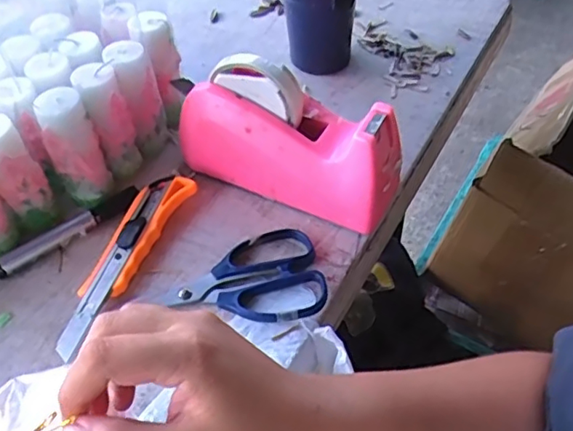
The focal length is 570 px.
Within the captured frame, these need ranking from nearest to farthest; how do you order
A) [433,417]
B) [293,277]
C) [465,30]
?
[433,417], [293,277], [465,30]

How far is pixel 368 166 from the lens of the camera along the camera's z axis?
43.8 centimetres

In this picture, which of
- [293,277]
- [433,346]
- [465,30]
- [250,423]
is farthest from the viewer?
[433,346]

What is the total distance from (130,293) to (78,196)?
0.367 ft

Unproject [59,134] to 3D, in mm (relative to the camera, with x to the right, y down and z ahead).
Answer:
(-181, -65, 454)

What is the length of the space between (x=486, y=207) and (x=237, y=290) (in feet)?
1.550

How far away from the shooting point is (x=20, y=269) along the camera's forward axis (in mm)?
470

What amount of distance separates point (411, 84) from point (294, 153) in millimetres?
218

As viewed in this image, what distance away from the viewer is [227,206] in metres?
0.516

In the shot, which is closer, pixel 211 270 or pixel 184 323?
pixel 184 323

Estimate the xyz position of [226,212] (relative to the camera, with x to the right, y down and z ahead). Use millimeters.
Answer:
(-54, -2, 512)

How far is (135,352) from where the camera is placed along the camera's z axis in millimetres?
246

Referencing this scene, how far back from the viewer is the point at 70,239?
48.4cm

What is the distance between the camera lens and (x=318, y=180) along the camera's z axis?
46.9 cm

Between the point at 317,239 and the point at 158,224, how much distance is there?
13.4cm

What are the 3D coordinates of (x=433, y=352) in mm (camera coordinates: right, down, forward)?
(223, 208, 862)

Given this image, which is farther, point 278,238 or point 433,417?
point 278,238

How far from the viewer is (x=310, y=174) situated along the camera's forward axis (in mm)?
468

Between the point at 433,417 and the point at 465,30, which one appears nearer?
the point at 433,417

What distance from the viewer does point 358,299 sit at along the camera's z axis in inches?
31.01

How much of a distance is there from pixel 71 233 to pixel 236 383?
281 mm

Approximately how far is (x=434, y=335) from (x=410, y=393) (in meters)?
0.585

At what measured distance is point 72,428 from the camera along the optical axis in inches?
9.82
